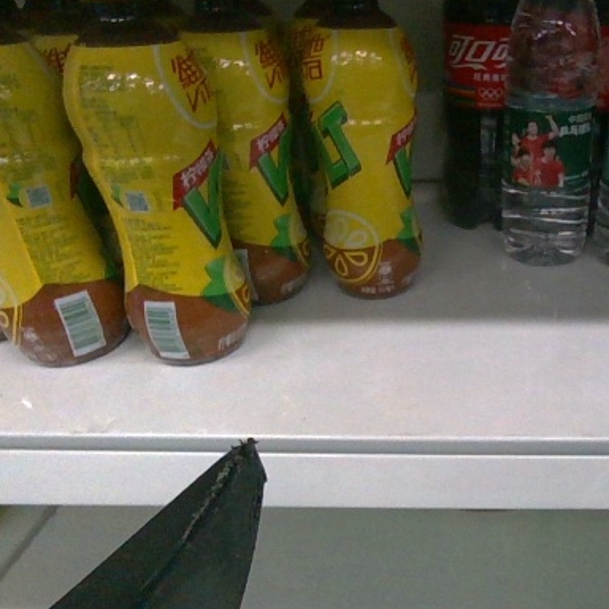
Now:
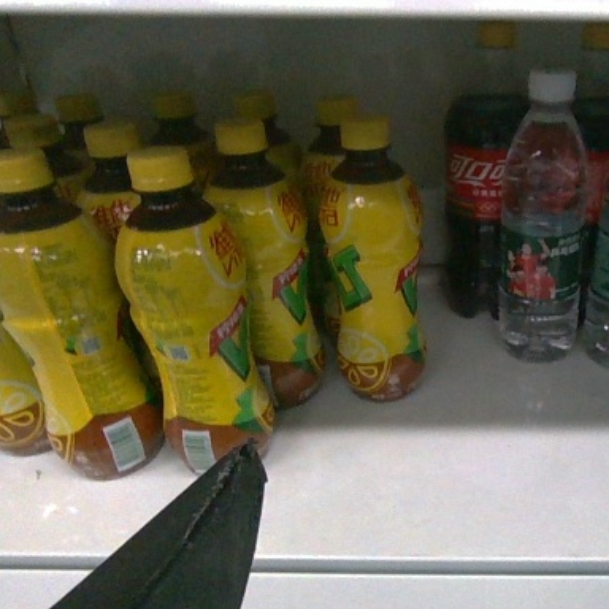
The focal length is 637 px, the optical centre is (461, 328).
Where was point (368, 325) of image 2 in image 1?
[357, 204]
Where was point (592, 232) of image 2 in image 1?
[604, 121]
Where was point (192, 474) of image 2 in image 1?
[158, 361]
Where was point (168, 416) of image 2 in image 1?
[129, 288]
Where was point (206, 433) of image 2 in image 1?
[171, 305]
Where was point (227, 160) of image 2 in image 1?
[197, 1]
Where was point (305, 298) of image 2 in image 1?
[287, 176]
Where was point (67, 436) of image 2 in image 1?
[13, 309]
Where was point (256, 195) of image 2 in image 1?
[230, 40]
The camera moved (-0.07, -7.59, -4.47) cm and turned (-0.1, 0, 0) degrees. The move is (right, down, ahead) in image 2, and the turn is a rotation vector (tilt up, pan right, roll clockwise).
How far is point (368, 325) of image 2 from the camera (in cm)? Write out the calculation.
In image 1: (357, 204)
Lens distortion: small
Corrected for the turn = (357, 204) rotated by (0.1, 0, 0) degrees = (357, 203)
Shift in y = 203 - 325 = -122 px
Pixels from centre = 203 - 328 = -125 px
Depth = (focal length · move down - pixels from centre · move ahead) / shift = (637 · (-7.59) - (-125) · (-4.47)) / (-122) = (-4834.83 - 558.75) / (-122) = -5393.58 / (-122) = 44.2 cm
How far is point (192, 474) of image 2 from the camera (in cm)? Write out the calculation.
In image 1: (158, 361)
Lens distortion: small
Corrected for the turn = (158, 361) rotated by (0.1, 0, 0) degrees = (158, 360)
Shift in y = 360 - 474 = -114 px
Pixels from centre = 360 - 328 = 32 px
Depth = (focal length · move down - pixels from centre · move ahead) / shift = (637 · (-7.59) - 32 · (-4.47)) / (-114) = (-4834.83 - (-143.04)) / (-114) = -4691.79 / (-114) = 41.2 cm
